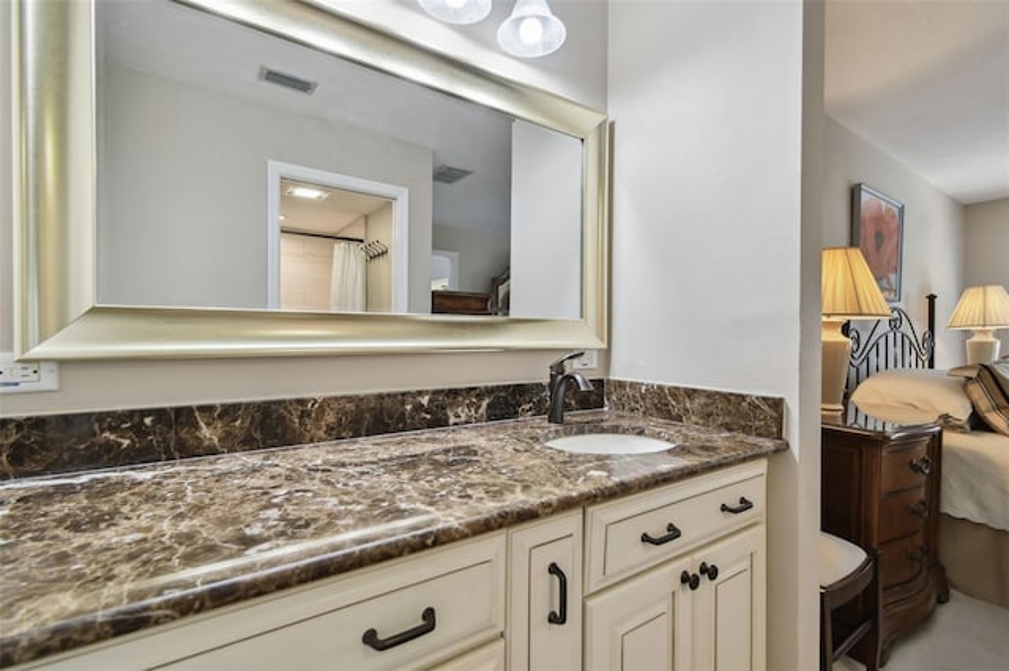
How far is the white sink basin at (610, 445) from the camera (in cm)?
144.5
